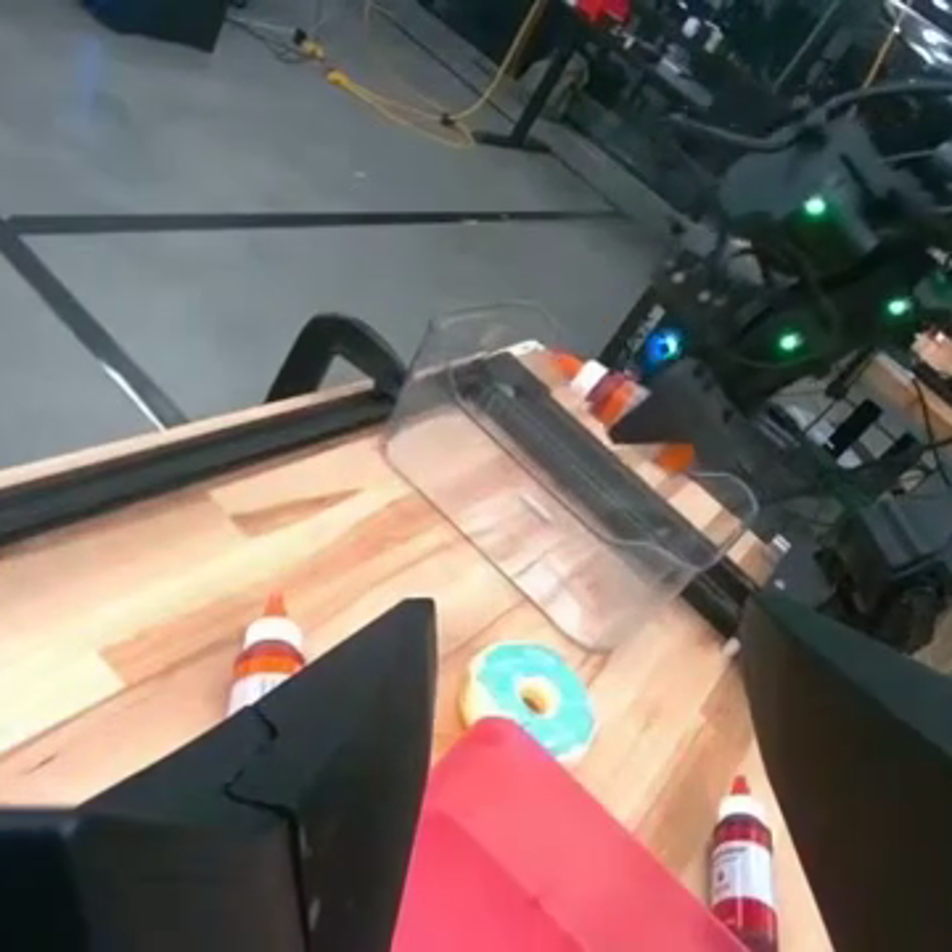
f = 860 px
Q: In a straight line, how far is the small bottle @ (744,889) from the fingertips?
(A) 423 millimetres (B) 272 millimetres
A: A
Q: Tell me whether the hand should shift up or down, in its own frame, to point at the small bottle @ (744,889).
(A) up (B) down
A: B
